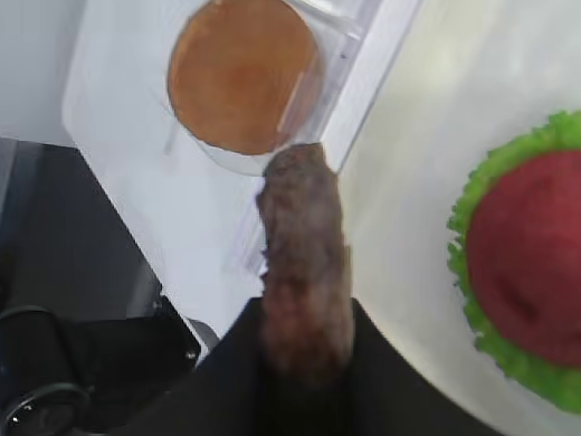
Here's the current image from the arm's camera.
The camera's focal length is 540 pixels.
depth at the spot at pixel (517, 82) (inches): 9.9
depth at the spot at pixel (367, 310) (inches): 12.4
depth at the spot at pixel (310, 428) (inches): 3.5
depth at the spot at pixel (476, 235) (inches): 9.2
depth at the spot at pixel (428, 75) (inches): 11.2
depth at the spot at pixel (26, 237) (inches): 32.4
